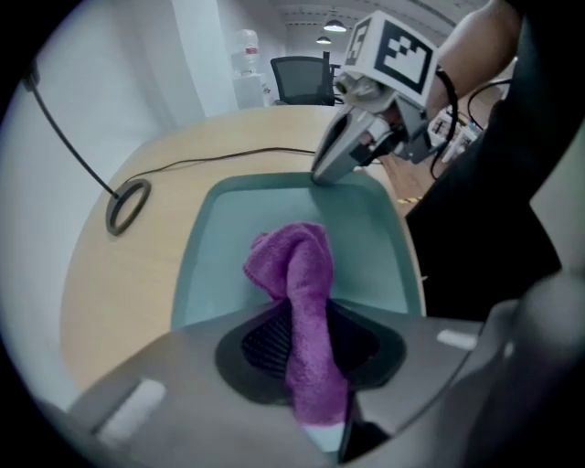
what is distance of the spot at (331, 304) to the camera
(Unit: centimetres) 9.6
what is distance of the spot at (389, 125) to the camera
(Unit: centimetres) 9.9
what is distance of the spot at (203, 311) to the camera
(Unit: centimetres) 11.0
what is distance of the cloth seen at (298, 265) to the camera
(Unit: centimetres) 11.1
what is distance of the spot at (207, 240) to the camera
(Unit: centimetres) 14.6
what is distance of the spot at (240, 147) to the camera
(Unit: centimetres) 24.2
